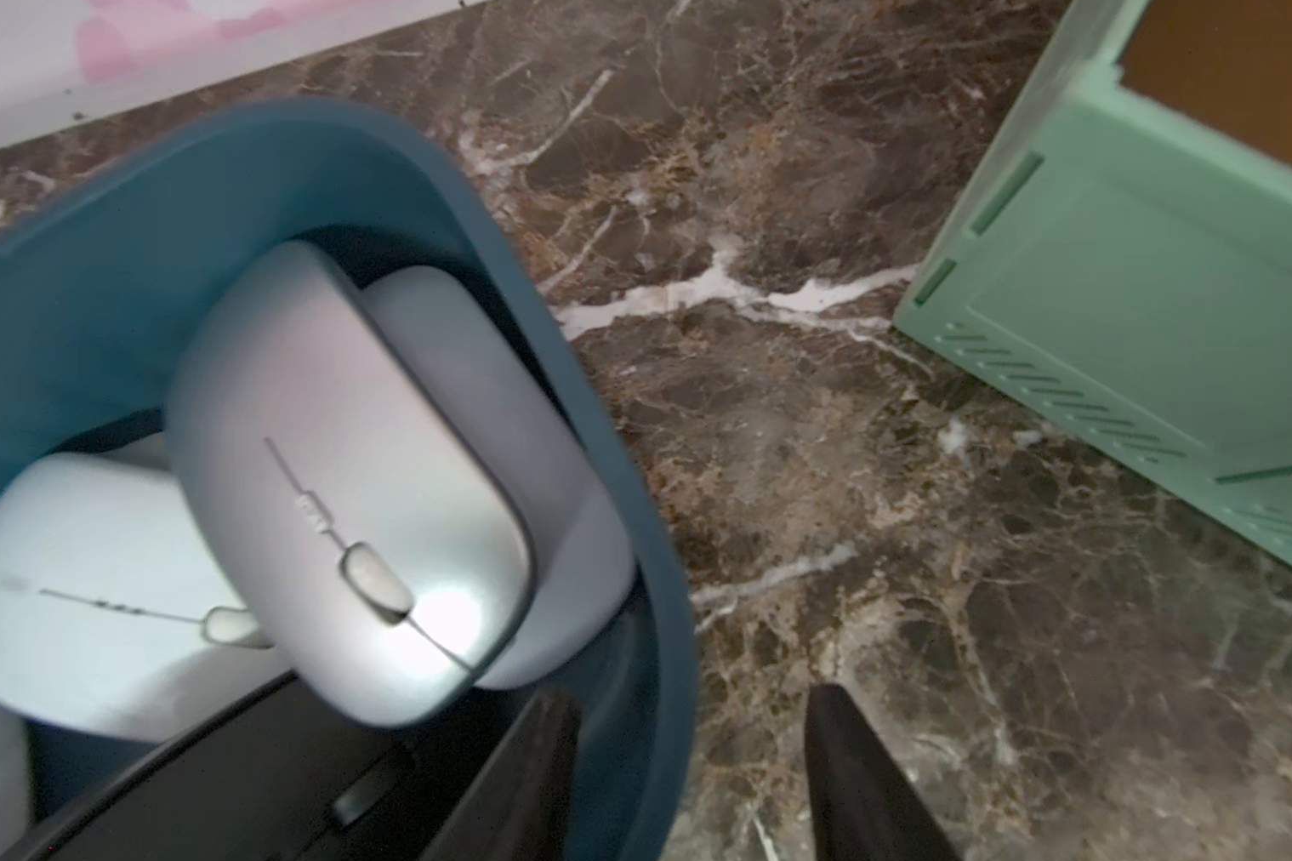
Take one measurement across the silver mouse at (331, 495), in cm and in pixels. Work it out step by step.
True size: about 5.3 cm
Endpoints: (225, 573), (441, 416)
Size in pixels = sqrt((441 - 225)^2 + (573 - 416)^2) = 267 px
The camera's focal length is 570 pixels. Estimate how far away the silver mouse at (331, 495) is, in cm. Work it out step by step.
Depth = focal length * true size / size in pixels = 570 * 5.3 / 267 = 11.3 cm
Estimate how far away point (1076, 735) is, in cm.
14.3
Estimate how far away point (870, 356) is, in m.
0.168
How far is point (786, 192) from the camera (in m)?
0.182
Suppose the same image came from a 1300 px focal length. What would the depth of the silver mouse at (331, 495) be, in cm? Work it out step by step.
Depth = focal length * true size / size in pixels = 1300 * 5.3 / 267 = 25.8 cm
